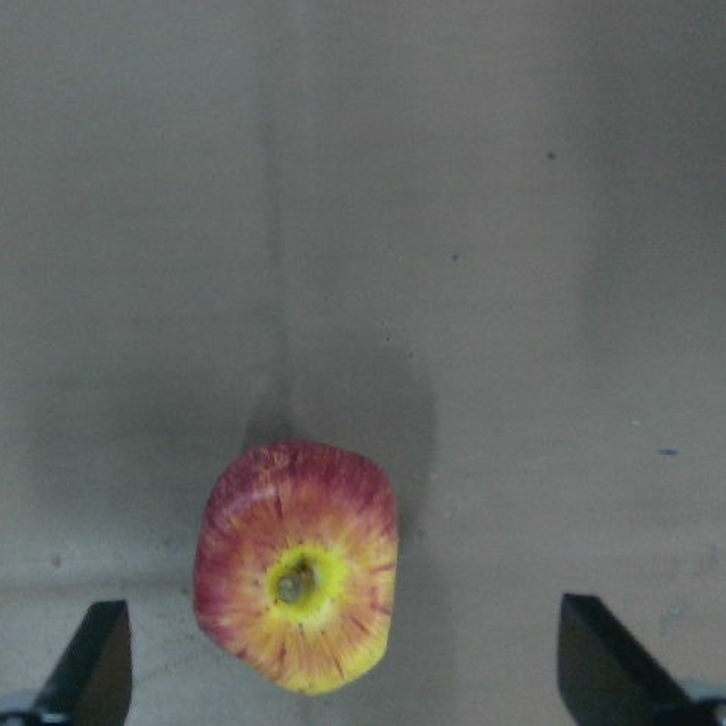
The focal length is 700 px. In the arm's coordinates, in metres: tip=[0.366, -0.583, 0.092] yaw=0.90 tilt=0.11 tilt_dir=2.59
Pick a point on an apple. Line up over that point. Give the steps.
Apple: pixel (300, 535)
Spot straight below the gripper: (334, 579)
Offset right in the picture ≈ -0.009 m
Offset up in the picture ≈ 0.012 m
Picture right, in the arm's axes = (cos(yaw), sin(yaw)) = (cos(0.90), sin(0.90)) = (0.622, 0.783)
Picture up, in the arm's axes = (-sin(yaw), cos(yaw)) = (-0.783, 0.622)
Move = offset right · picture right + offset up · picture up = -0.009 · (0.622, 0.783) + 0.012 · (-0.783, 0.622) = (-0.015, 0.000) m
Goal = tip + move = (0.366, -0.583) + (-0.015, 0.000) = (0.351, -0.583) m
Distance to move = √((-0.015)² + 0.000²) = 0.015 m
Already lined up (within 0.02 m)? 0.015 < 0.02, so yes
